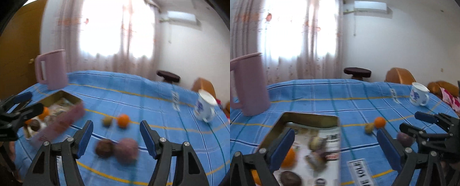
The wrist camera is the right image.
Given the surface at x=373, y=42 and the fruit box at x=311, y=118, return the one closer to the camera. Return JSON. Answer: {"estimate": "fruit box at x=311, y=118"}
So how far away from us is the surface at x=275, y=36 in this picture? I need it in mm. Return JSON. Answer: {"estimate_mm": 776}
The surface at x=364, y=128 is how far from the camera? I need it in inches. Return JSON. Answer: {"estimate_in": 10.8}
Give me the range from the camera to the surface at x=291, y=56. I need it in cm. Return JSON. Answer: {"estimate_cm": 109.9}
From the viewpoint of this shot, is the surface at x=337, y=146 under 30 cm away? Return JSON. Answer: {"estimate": true}
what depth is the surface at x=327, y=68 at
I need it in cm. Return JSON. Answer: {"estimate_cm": 209.5}
